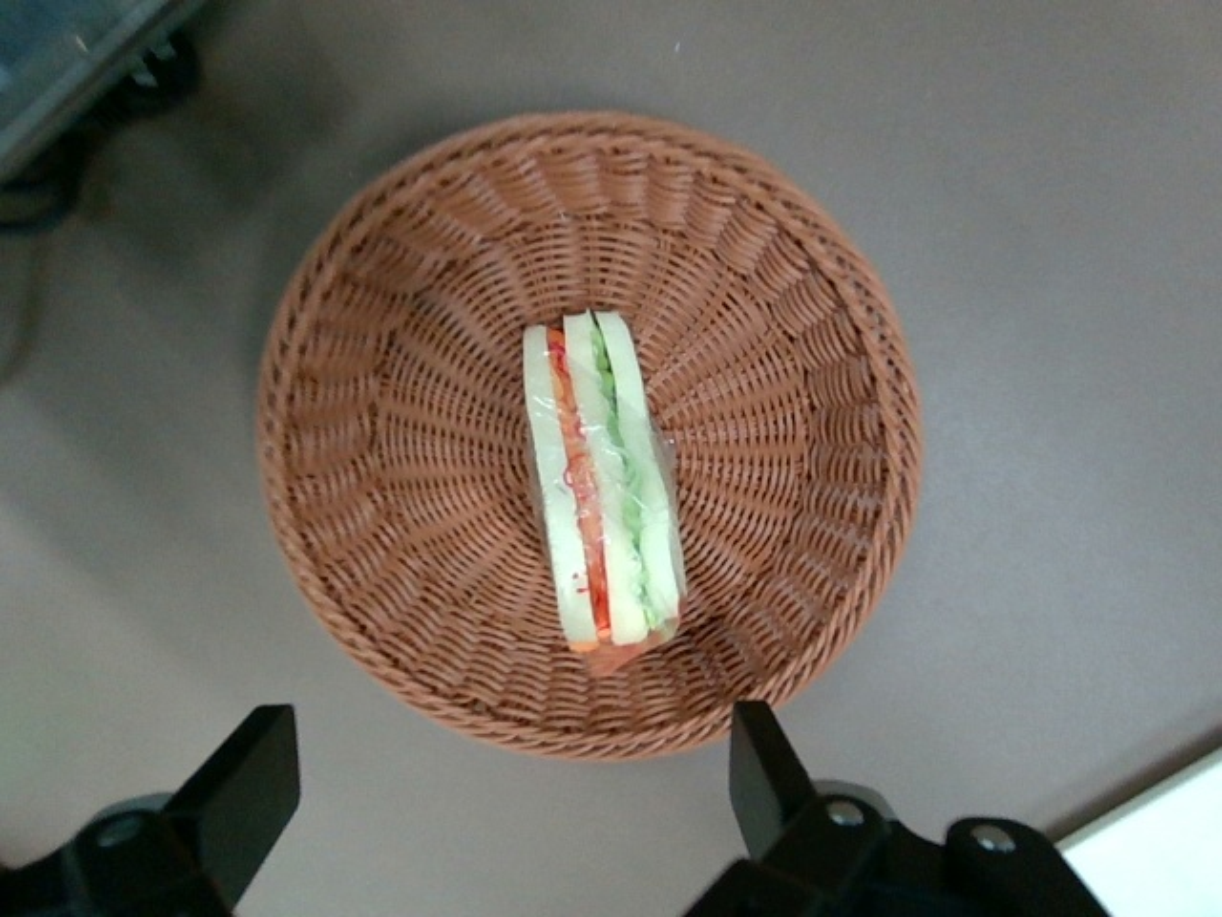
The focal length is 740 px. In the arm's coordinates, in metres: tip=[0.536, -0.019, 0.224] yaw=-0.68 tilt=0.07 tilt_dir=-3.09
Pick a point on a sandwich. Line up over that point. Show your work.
Sandwich: at (606, 490)
Spot straight below the gripper: (598, 543)
Offset right in the picture ≈ 0.002 m
Offset up in the picture ≈ 0.017 m
Picture right, in the arm's axes = (cos(yaw), sin(yaw)) = (cos(-0.68), sin(-0.68)) = (0.778, -0.629)
Picture up, in the arm's axes = (-sin(yaw), cos(yaw)) = (0.629, 0.778)
Move = offset right × picture right + offset up × picture up = 0.002 × (0.778, -0.629) + 0.017 × (0.629, 0.778) = (0.012, 0.012) m
Goal = tip + move = (0.536, -0.019) + (0.012, 0.012) = (0.548, -0.007) m
Length of the move = √(0.012² + 0.012²) = 0.017 m
Lined up before the move (within 0.02 m)? 0.017 < 0.02, so yes
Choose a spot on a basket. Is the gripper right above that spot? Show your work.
Basket: at (382, 383)
Spot straight below the gripper: (598, 543)
Offset right in the picture ≈ -0.113 m
Offset up in the picture ≈ 0.050 m
Picture right, in the arm's axes = (cos(yaw), sin(yaw)) = (cos(-0.68), sin(-0.68)) = (0.778, -0.629)
Picture up, in the arm's axes = (-sin(yaw), cos(yaw)) = (0.629, 0.778)
Move = offset right × picture right + offset up × picture up = -0.113 × (0.778, -0.629) + 0.050 × (0.629, 0.778) = (-0.056, 0.110) m
Goal = tip + move = (0.536, -0.019) + (-0.056, 0.110) = (0.480, 0.091) m
Length of the move = √((-0.056)² + 0.110²) = 0.123 m
Lined up (within 0.02 m)? 0.123 ≥ 0.02, so no
